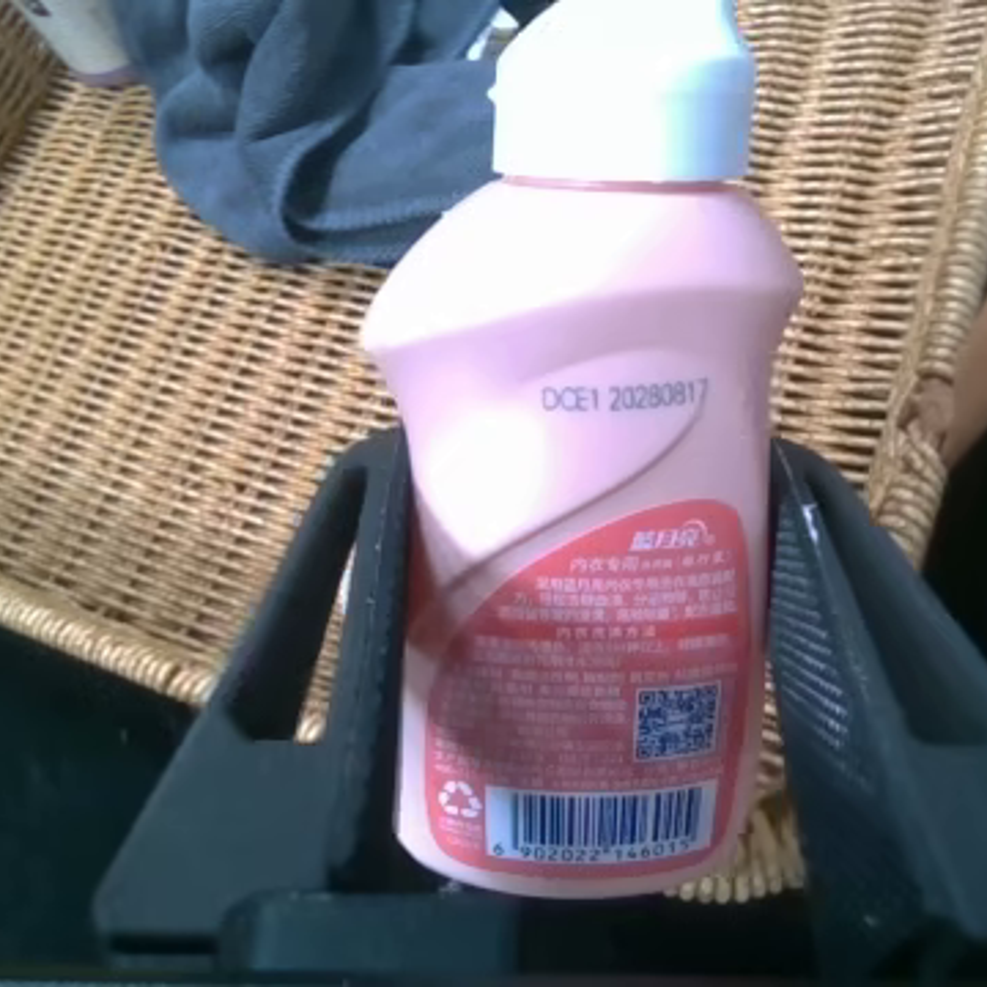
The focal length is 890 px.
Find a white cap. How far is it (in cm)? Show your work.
Location: (623, 97)
Edges: (494, 91), (752, 91)
Span in the image = 752 - 494 = 258 px
True span ≈ 2.8 cm
Depth = focal length · true span / span in the image = 890 · 2.8 / 258 = 9.7 cm
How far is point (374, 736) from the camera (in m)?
0.081
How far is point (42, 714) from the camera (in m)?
0.285
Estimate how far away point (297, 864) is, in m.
0.068
